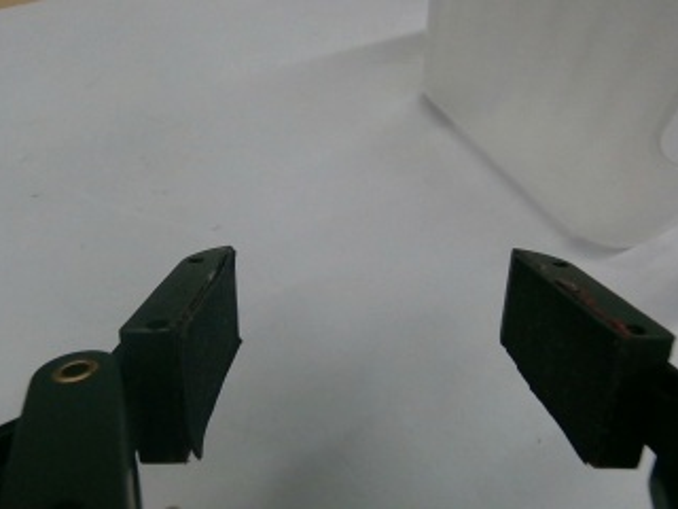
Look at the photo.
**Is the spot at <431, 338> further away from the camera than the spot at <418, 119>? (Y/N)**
N

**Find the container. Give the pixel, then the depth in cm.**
<577, 104>, 16.3 cm

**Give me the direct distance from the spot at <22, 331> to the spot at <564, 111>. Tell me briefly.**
distance from the spot at <22, 331> to the spot at <564, 111> is roughly 20.8 cm

